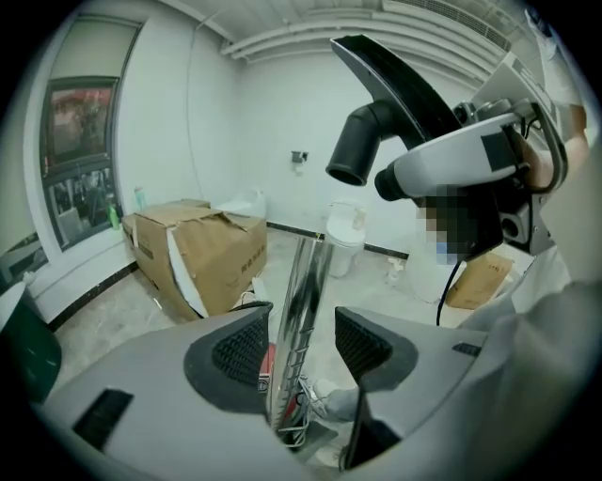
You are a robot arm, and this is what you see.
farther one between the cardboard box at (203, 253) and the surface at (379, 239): the surface at (379, 239)
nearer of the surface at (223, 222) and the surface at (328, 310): the surface at (223, 222)
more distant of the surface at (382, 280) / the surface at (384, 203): the surface at (384, 203)
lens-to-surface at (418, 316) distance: 912 millimetres
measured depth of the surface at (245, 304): 873 millimetres
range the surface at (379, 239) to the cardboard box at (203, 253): 1881 millimetres
